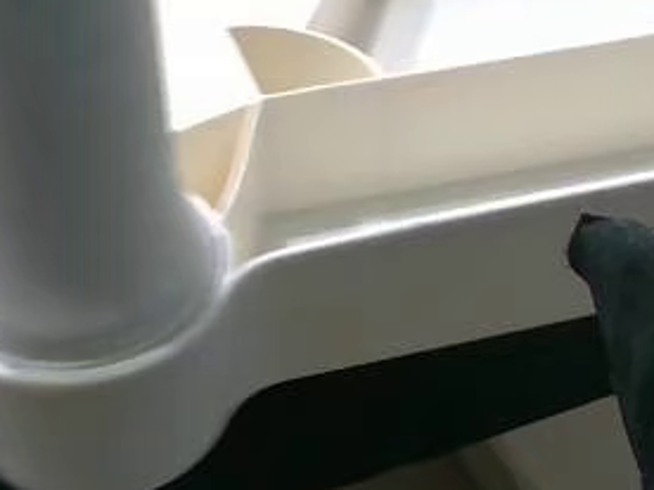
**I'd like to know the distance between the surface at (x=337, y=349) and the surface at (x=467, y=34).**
14.5 centimeters

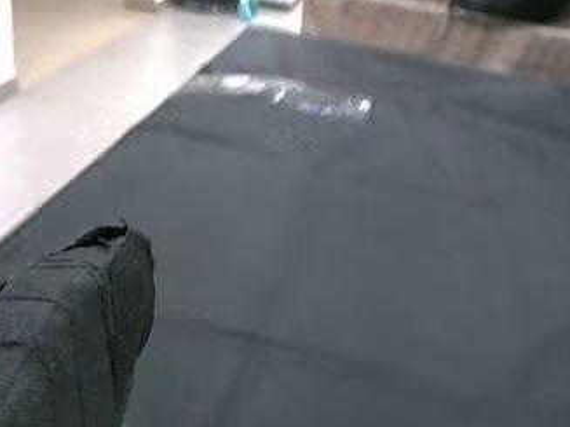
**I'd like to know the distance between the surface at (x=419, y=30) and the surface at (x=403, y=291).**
79.3 centimeters

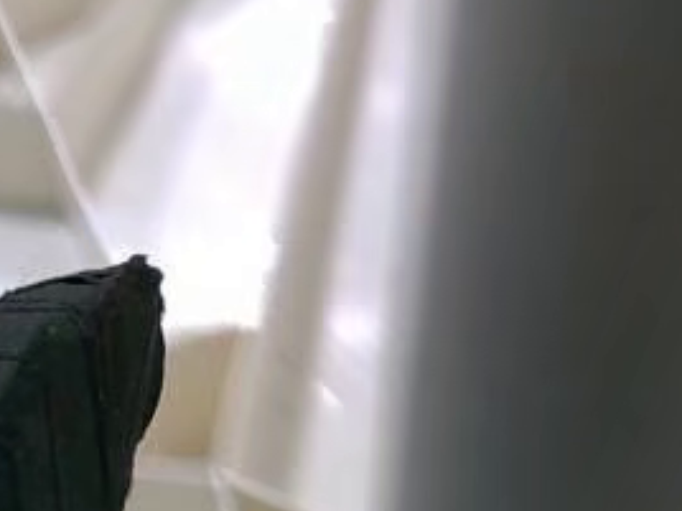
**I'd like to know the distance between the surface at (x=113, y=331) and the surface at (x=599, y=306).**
4.3 centimeters

